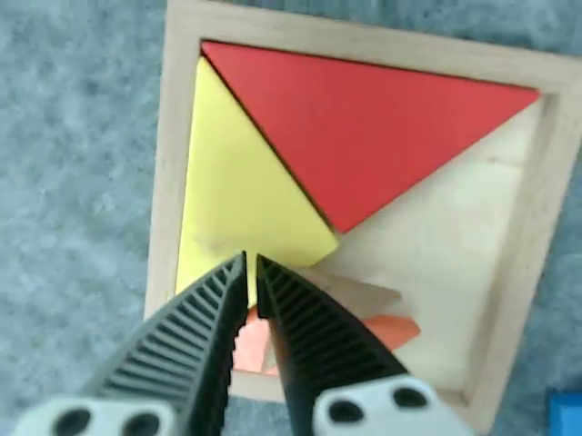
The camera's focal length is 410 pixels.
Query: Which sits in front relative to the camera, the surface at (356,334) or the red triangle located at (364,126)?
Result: The surface at (356,334), I think.
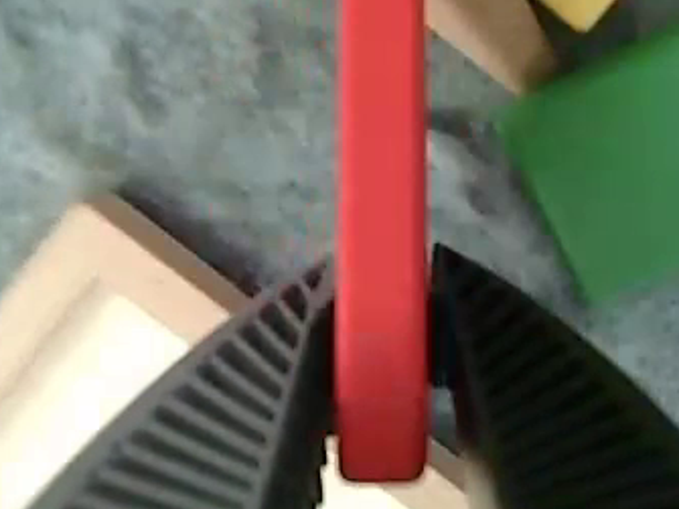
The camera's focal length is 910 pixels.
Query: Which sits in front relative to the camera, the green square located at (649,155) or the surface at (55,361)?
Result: The green square located at (649,155), I think.
